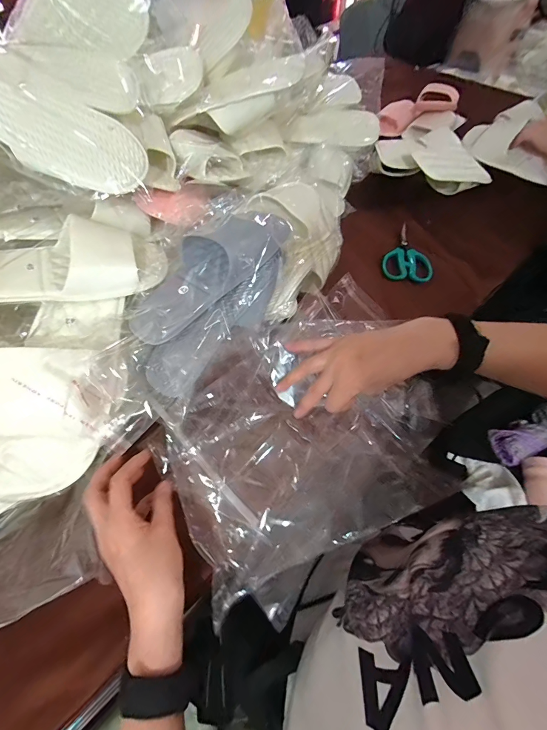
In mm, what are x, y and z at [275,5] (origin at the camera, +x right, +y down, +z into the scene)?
(3, -523, 473)

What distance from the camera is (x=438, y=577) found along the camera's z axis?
255mm

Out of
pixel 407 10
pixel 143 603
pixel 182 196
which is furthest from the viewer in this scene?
pixel 407 10

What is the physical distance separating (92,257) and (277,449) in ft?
1.045

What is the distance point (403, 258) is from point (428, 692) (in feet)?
1.871

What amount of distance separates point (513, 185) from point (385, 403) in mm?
680

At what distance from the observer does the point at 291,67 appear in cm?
48.5

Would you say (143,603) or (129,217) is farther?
(129,217)

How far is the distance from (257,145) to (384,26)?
1.849m

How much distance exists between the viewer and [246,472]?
375 mm

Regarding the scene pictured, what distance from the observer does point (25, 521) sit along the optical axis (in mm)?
346

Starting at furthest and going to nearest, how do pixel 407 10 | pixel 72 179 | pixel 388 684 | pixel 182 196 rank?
pixel 407 10 > pixel 182 196 > pixel 72 179 > pixel 388 684

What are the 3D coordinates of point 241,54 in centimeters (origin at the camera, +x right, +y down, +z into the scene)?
(-5.0, -49.2, 51.5)

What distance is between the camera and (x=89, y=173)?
372 mm

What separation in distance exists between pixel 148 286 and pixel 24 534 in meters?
0.302

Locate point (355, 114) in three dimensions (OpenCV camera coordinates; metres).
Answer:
(0.180, -0.547, 0.711)

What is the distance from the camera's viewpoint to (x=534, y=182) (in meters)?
0.705

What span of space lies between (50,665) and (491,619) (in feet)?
1.170

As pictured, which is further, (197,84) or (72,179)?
(197,84)

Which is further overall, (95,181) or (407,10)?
(407,10)

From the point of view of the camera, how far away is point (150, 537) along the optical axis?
286 mm

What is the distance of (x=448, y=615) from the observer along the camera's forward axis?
0.738 feet

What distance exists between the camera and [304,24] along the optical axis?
1076 millimetres
